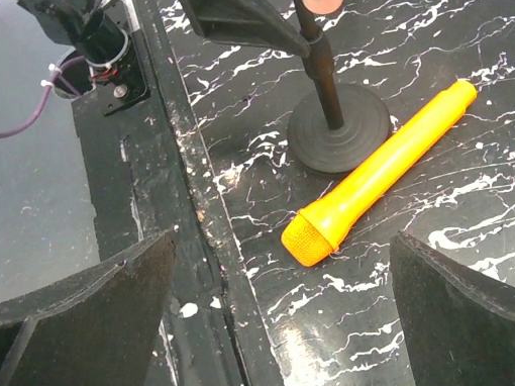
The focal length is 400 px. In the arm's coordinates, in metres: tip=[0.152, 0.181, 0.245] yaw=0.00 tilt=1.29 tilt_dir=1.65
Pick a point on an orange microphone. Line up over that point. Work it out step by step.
Orange microphone: at (314, 234)
Spot straight below the gripper: (345, 311)
Error right in the picture ≈ -0.018 m
Error up in the picture ≈ 0.059 m
Picture right, in the arm's axes = (cos(yaw), sin(yaw)) = (cos(0.00), sin(0.00)) = (1.000, 0.000)
Picture up, in the arm's axes = (-sin(yaw), cos(yaw)) = (0.000, 1.000)
Move = error right * picture right + error up * picture up = -0.018 * (1.000, 0.000) + 0.059 * (0.000, 1.000) = (-0.018, 0.059) m
New position = tip + move = (0.152, 0.181) + (-0.018, 0.059) = (0.134, 0.240) m
Length of the move = sqrt((-0.018)^2 + 0.059^2) = 0.062 m
Lined up to begin with (within 0.02 m)? 0.062 >= 0.02, so no
